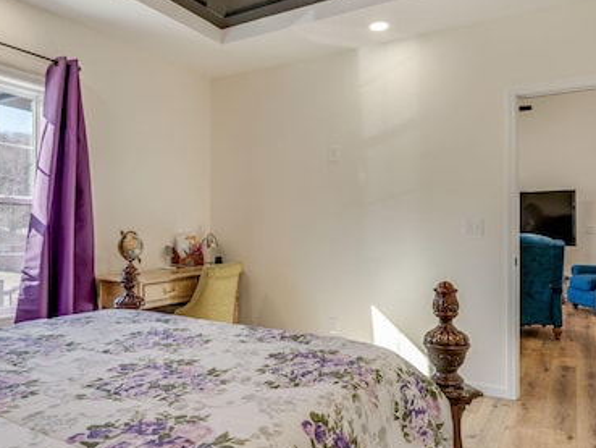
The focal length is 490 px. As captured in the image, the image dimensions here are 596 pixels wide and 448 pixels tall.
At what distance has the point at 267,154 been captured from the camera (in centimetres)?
411

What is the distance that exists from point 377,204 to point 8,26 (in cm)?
261

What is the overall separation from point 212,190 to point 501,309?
8.50 feet

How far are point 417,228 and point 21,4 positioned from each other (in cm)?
290

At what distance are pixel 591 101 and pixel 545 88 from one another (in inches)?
207

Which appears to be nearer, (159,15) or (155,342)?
(155,342)

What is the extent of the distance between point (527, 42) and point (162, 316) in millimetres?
2762

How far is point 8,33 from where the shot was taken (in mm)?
2875

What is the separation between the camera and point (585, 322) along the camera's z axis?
5.34 meters

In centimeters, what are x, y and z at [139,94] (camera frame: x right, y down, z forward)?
(-121, -99, 373)

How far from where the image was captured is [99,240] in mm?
3388

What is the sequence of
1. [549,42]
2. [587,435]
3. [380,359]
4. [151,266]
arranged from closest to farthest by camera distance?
[380,359]
[587,435]
[549,42]
[151,266]

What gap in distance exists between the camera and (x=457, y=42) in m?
3.34

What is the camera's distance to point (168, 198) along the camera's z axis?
397 cm

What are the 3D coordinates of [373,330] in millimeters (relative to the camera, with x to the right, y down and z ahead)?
(562, 793, 3605)

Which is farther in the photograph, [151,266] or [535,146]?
[535,146]

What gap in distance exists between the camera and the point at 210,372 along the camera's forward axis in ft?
4.21

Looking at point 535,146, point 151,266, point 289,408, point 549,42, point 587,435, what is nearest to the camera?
point 289,408

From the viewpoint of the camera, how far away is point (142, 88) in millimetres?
3753

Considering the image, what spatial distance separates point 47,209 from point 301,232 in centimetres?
186

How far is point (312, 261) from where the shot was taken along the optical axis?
389 cm

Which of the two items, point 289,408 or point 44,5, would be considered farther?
point 44,5

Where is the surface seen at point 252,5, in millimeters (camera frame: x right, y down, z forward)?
(-314, -1503, 3391)
